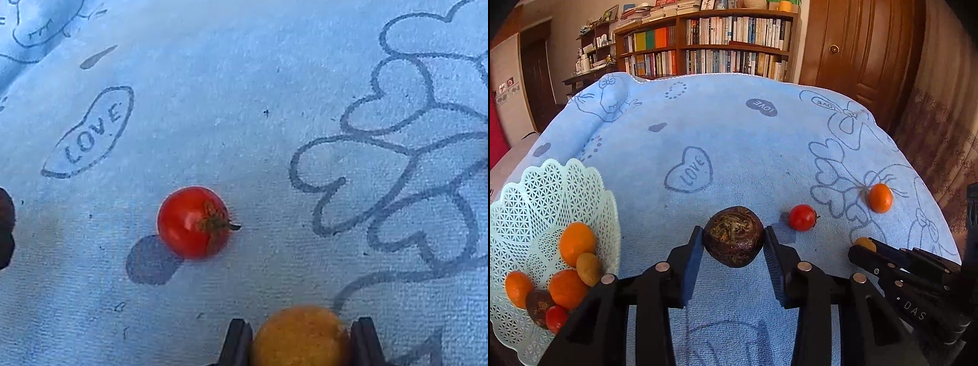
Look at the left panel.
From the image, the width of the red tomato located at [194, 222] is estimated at 2.8 cm.
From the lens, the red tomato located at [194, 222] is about 16.2 cm away.
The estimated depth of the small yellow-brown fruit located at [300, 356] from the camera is 10.6 cm.
